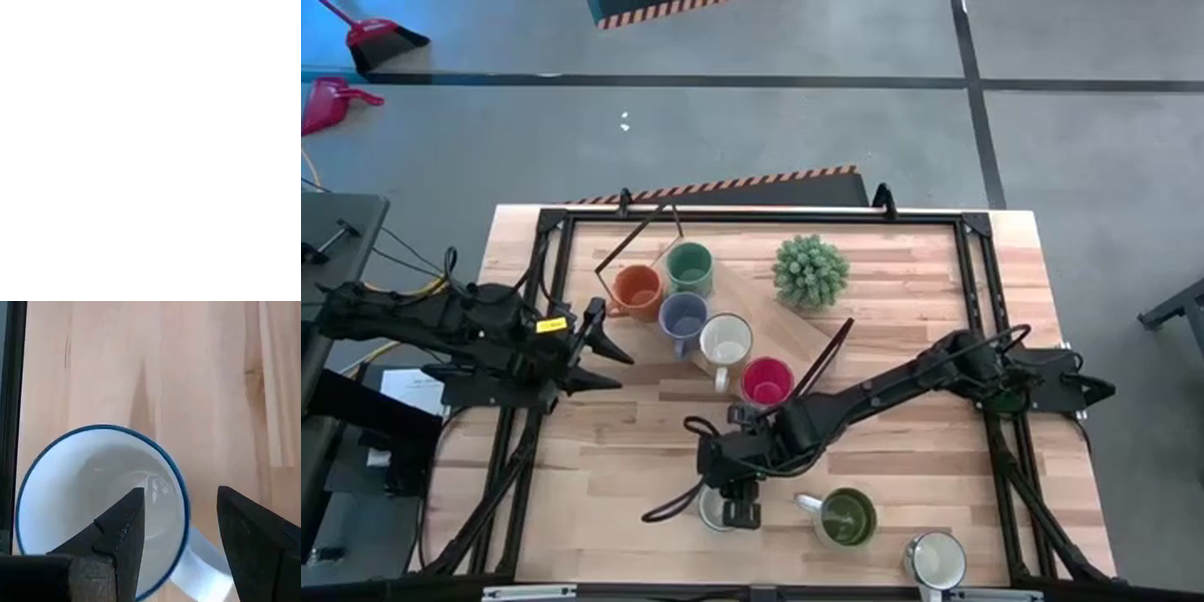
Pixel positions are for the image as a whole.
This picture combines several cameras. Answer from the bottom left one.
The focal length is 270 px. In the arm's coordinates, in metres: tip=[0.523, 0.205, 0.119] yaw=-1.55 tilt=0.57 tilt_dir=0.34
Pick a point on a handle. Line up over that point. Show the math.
Handle: pixel (206, 553)
Where the gripper would land: (185, 498)
Gap right in the image ≈ 0.008 m
Gap up in the image ≈ -0.025 m
Image right, in the arm's axes = (cos(yaw), sin(yaw)) = (cos(-1.55), sin(-1.55)) = (0.021, -1.000)
Image up, in the arm's axes = (-sin(yaw), cos(yaw)) = (1.000, 0.021)
Move = gap right · image right + gap up · image up = 0.008 · (0.021, -1.000) + (-0.025) · (1.000, 0.021) = (-0.025, -0.009) m
Goal = tip + move = (0.523, 0.205) + (-0.025, -0.009) = (0.498, 0.196) m
Distance to move = √((-0.025)² + (-0.009)²) = 0.027 m
Lined up already (within 0.02 m)? 0.027 ≥ 0.02, so no
